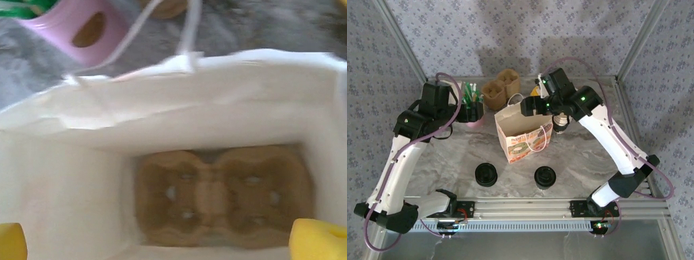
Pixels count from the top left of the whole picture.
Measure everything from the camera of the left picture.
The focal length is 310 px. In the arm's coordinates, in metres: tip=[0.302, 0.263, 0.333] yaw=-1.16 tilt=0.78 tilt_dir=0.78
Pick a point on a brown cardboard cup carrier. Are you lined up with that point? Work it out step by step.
Brown cardboard cup carrier: at (225, 194)
Going straight down, the gripper lands at: (241, 213)
Offset right in the picture ≈ -0.015 m
Offset up in the picture ≈ 0.021 m
Picture right, in the arm's axes = (cos(yaw), sin(yaw)) = (cos(-1.16), sin(-1.16)) = (0.399, -0.917)
Picture up, in the arm's axes = (-sin(yaw), cos(yaw)) = (0.917, 0.399)
Move = offset right * picture right + offset up * picture up = -0.015 * (0.399, -0.917) + 0.021 * (0.917, 0.399) = (0.013, 0.022) m
New position = tip + move = (0.302, 0.263) + (0.013, 0.022) = (0.315, 0.285) m
Length of the move = sqrt(0.013^2 + 0.022^2) = 0.026 m
Lined up (within 0.02 m)? 0.026 >= 0.02, so no
